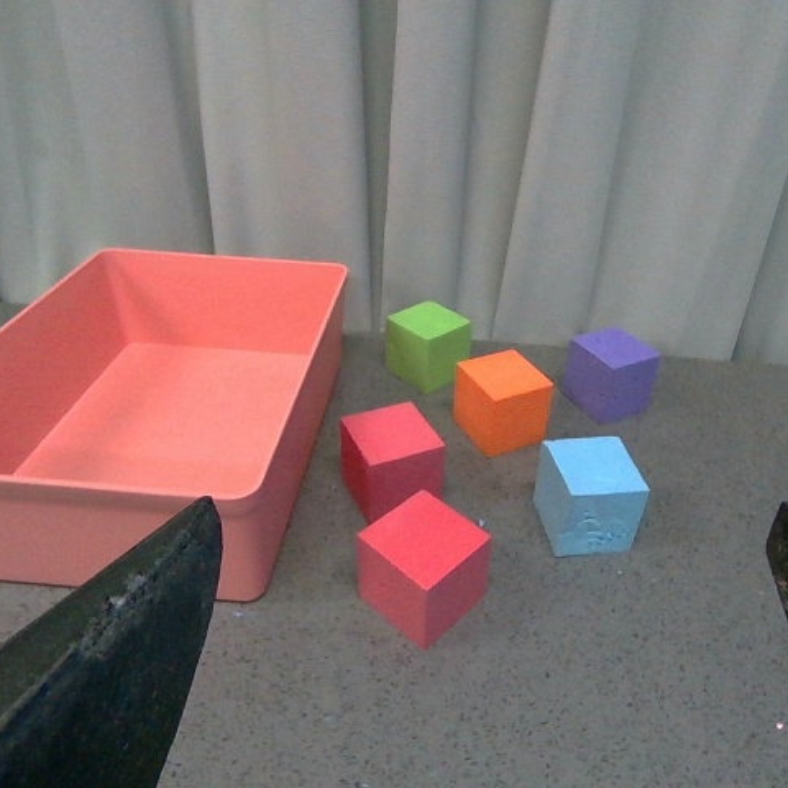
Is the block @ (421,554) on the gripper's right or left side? Left, no doubt.
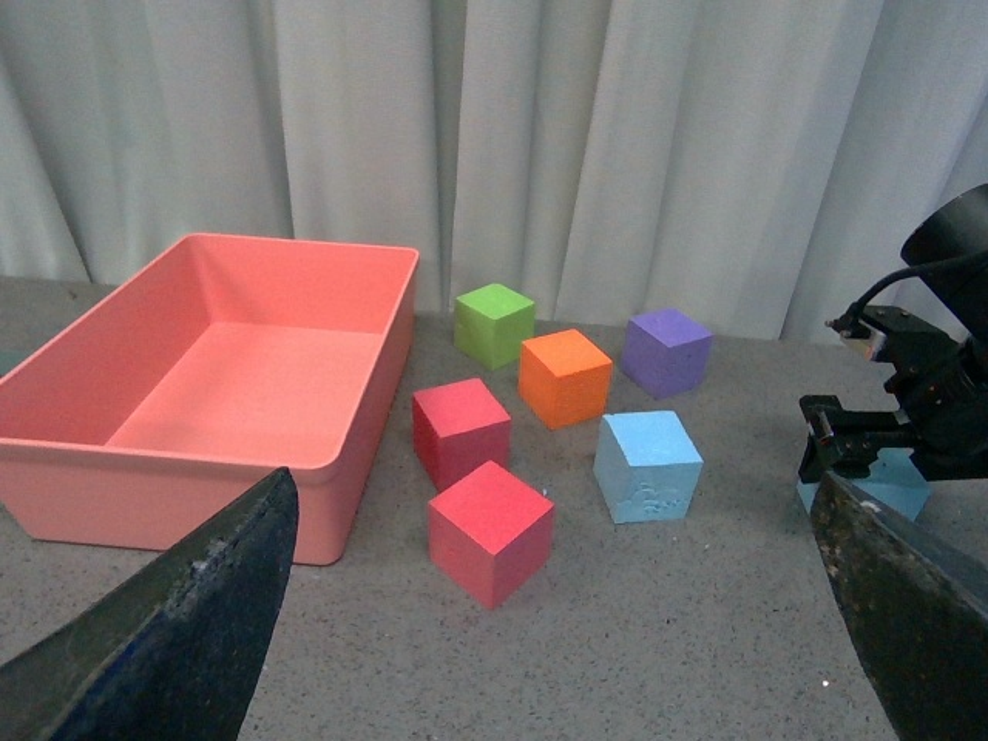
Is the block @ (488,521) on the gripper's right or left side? Left, no doubt.
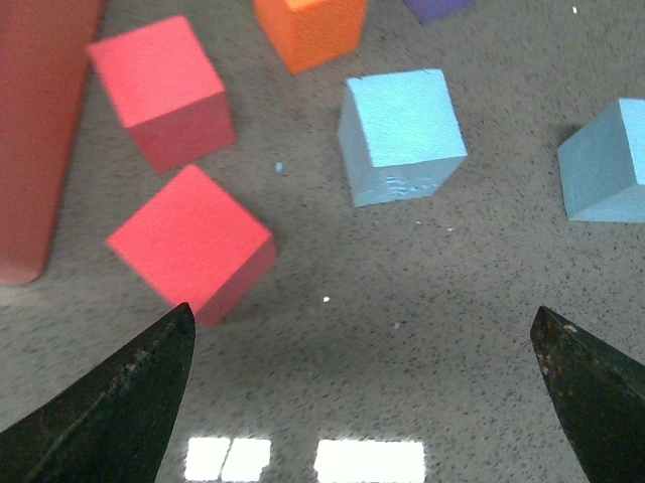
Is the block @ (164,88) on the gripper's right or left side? Left, no doubt.
